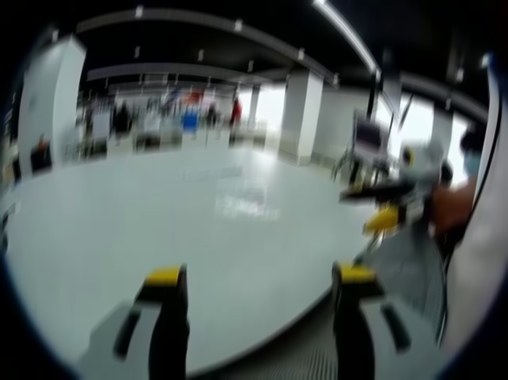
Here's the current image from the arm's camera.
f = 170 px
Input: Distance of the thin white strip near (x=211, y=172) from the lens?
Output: Roughly 67.8 centimetres from the viewpoint.
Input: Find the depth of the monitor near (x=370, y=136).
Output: It's about 79.6 centimetres away.
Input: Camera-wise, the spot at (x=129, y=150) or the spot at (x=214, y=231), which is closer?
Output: The spot at (x=214, y=231) is nearer the lens.
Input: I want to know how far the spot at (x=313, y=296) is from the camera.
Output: The depth is 22.3 centimetres.
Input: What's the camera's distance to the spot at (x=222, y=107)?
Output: It's about 566.9 centimetres away.
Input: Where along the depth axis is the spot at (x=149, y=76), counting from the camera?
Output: 425.3 centimetres from the camera.
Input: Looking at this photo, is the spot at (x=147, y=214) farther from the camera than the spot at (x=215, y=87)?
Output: no
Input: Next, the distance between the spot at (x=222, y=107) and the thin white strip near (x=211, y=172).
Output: Best guess: 597.1 centimetres.
